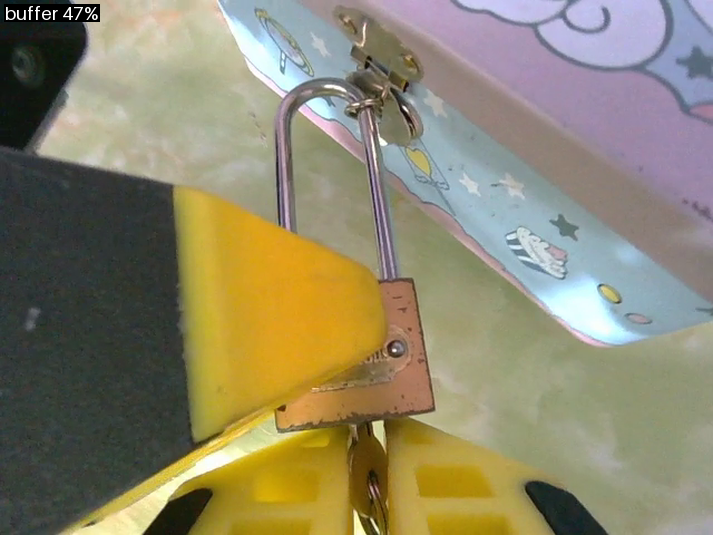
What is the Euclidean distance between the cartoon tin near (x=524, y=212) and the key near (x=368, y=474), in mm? Roughly 64 mm.
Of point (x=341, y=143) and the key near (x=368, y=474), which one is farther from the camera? Point (x=341, y=143).
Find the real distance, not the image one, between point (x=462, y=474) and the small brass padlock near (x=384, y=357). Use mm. Roughly 24 mm.
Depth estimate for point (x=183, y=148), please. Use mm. Roughly 181 mm.
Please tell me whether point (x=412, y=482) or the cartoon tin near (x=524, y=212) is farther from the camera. The cartoon tin near (x=524, y=212).
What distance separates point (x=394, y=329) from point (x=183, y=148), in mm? Roughly 142 mm.
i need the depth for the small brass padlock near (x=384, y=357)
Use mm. Roughly 81 mm.
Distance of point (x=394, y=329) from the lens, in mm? Roughly 82 mm.
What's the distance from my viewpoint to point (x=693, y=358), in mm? Roughly 132 mm.
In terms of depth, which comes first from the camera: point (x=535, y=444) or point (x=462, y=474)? Point (x=462, y=474).
